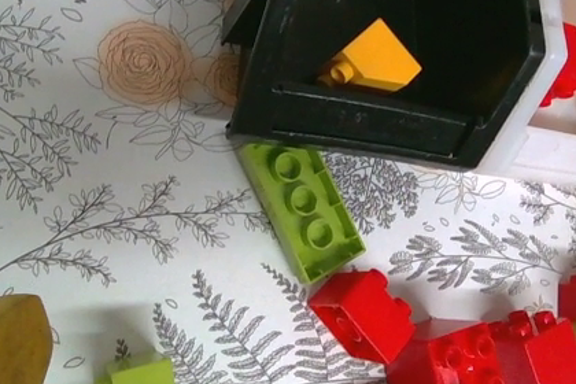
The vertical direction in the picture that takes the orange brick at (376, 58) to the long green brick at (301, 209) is down.
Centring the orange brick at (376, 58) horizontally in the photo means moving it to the left.
